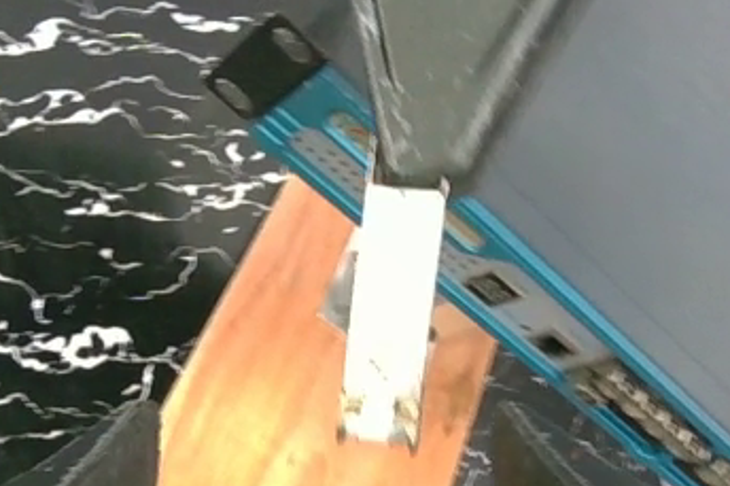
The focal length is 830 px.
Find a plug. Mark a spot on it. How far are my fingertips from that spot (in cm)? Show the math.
Where the fingertips would meet: at (323, 423), depth ≈ 14.9 cm
Plug: at (393, 306), depth ≈ 14.3 cm
Ahead = object depth - fingertip depth = 14.3 - 14.9 = -0.6 cm
Right of the fingertips ≈ 1.2 cm
Down from the fingertips ≈ -2.1 cm
Total distance = √(ahead² + right² + down²) = √((-0.6)² + 1.2² + (-2.1)²) = 2.5 cm
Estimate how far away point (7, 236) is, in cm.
50.9
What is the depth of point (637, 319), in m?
0.292
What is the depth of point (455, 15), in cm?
13.8
